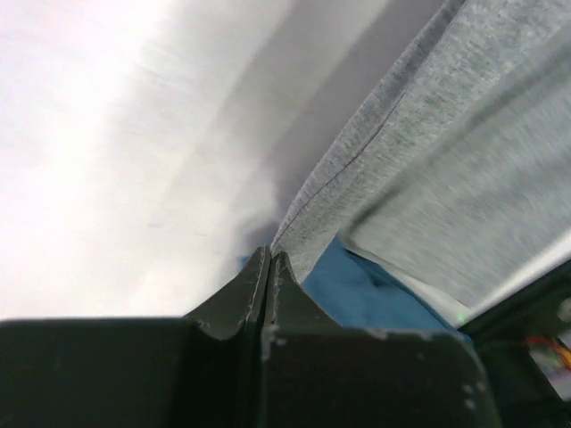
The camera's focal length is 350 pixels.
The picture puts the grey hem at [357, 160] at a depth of one hundred forty-four millimetres.
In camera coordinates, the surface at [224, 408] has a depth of fifty-eight millimetres.
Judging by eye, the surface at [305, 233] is one hundred sixty-three millimetres from the camera.
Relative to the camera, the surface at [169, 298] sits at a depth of two hundred seventy-six millimetres.
